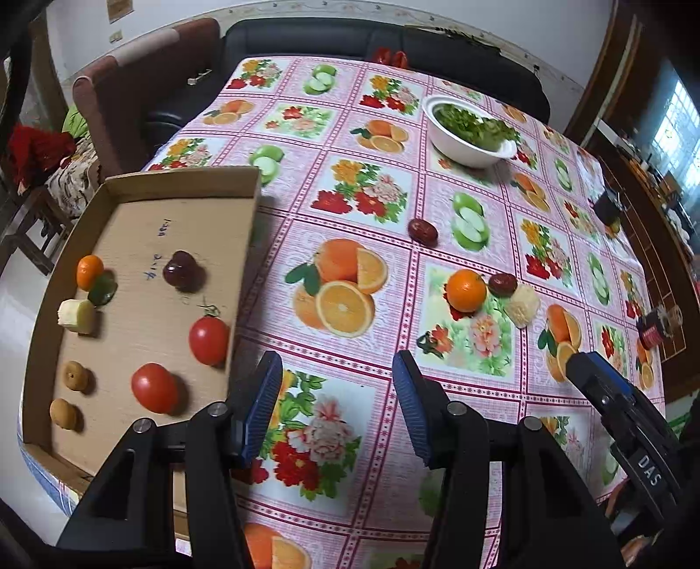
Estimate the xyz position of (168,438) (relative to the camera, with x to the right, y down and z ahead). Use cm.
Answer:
(-5.4, 4.8, 6.4)

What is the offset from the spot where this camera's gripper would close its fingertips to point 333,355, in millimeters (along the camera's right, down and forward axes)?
(-2, 15, 64)

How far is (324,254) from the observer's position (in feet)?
0.78

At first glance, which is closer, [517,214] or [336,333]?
[336,333]

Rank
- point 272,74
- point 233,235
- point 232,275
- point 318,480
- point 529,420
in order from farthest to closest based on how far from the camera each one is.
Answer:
point 272,74 → point 233,235 → point 232,275 → point 318,480 → point 529,420

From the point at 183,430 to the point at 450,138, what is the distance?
1.206 feet

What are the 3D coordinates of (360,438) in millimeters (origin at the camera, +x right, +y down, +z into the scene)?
(16, 105, 166)

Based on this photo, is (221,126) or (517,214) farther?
(221,126)

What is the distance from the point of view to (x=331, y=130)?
335mm

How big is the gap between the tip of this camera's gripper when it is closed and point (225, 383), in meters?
0.07

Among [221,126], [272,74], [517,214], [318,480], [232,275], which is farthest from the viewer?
[272,74]

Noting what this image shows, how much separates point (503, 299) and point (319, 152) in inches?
10.58

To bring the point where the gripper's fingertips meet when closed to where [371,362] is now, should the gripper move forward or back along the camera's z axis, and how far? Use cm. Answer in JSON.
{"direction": "forward", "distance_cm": 6.4}

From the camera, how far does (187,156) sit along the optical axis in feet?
0.97

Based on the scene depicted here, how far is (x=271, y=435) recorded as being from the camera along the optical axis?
161 millimetres

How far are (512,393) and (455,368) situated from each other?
0.06m

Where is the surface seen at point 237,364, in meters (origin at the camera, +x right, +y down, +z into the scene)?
(-0.073, 0.057, 0.184)

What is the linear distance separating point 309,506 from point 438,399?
133 mm

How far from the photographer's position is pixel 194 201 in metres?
0.25

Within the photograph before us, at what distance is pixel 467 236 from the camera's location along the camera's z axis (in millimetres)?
264

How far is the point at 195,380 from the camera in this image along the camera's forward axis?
168 millimetres

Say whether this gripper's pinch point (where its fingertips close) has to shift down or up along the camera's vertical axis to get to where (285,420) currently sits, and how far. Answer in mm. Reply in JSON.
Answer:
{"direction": "down", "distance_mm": 57}

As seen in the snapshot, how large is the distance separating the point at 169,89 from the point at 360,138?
53.63 inches

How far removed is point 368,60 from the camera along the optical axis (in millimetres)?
961

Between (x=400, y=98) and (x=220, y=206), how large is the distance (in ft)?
1.15

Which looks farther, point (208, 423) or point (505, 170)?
point (505, 170)

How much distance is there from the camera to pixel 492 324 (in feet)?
0.71
